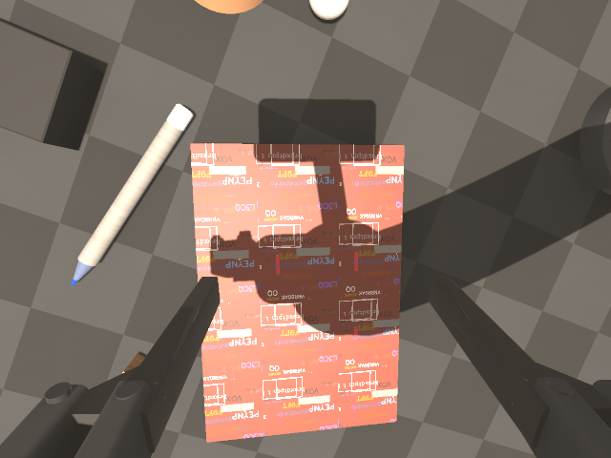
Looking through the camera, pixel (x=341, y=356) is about 215 mm away.
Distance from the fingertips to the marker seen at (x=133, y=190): 141 mm.
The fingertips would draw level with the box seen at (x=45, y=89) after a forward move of 67 mm.
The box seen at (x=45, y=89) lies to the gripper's left.
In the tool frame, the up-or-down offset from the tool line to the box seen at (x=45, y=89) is 80 mm up.
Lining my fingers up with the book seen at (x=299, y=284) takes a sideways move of 11 mm to the left.
